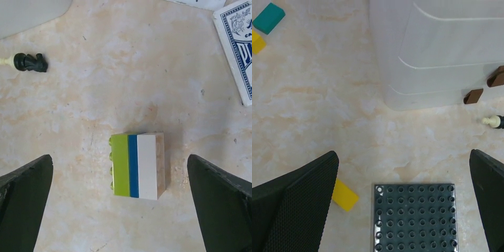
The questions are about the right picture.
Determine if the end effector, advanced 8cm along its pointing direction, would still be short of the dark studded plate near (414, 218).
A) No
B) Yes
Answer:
A)
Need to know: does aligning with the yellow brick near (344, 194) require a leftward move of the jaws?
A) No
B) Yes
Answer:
B)
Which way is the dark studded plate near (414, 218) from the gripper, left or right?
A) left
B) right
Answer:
B)
